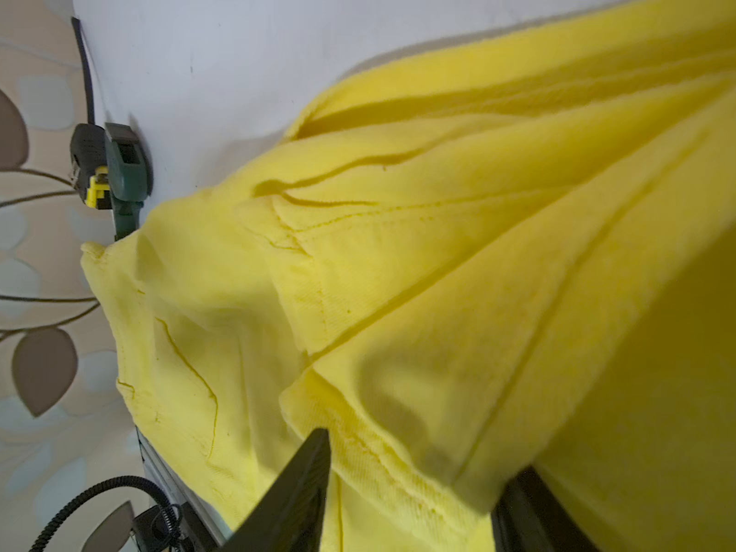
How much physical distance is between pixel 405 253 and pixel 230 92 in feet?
0.449

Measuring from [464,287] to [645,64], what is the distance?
2.26 inches

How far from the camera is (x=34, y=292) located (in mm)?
469

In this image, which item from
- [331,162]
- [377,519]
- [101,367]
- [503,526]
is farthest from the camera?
[101,367]

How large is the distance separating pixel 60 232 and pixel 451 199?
605mm

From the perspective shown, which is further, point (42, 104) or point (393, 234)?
point (42, 104)

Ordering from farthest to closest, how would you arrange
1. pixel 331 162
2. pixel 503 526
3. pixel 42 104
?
pixel 42 104
pixel 331 162
pixel 503 526

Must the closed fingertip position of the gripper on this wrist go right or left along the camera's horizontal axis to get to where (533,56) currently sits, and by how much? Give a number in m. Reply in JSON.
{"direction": "right", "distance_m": 0.026}

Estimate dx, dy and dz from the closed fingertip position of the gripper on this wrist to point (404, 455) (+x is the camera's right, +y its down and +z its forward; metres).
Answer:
(0.001, 0.005, 0.006)

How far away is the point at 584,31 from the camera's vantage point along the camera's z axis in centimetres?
5.8

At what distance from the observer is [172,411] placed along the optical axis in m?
0.283

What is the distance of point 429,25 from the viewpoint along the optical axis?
8.4cm

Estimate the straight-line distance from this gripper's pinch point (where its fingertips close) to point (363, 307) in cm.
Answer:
4.4

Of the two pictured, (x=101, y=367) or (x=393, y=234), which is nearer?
(x=393, y=234)

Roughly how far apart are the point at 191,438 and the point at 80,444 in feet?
1.202

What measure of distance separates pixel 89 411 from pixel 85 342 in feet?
0.313

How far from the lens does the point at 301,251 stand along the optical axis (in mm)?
121

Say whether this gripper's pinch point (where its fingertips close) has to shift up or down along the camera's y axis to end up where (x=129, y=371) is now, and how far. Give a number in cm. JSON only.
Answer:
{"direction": "down", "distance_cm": 4.9}

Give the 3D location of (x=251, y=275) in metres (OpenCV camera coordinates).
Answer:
(-0.055, -0.001, 0.157)

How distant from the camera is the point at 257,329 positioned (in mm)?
173

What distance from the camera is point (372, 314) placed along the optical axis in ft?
0.363

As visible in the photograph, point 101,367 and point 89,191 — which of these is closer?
point 89,191

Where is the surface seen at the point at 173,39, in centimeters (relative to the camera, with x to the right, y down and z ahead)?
(-12.0, -13.8, 20.6)

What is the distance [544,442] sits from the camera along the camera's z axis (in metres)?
0.077

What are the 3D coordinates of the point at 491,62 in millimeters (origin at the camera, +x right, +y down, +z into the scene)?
(30, -48, 71)

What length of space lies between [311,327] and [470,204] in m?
0.079

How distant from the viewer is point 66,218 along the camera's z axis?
0.488m
